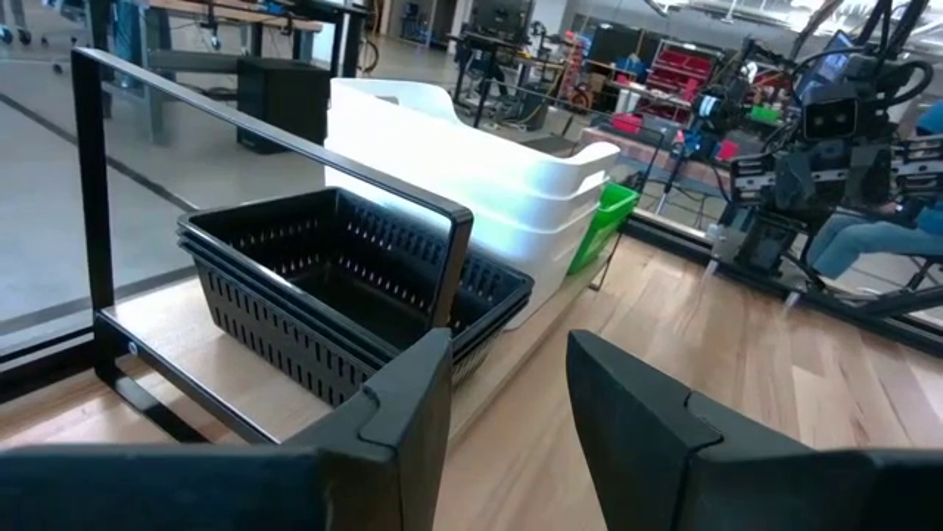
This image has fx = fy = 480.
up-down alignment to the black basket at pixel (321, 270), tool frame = 56 mm down
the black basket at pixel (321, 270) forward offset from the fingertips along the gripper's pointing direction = 209 mm
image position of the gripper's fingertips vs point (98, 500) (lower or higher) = Higher
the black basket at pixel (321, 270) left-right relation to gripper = Left
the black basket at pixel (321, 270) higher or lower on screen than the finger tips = Higher
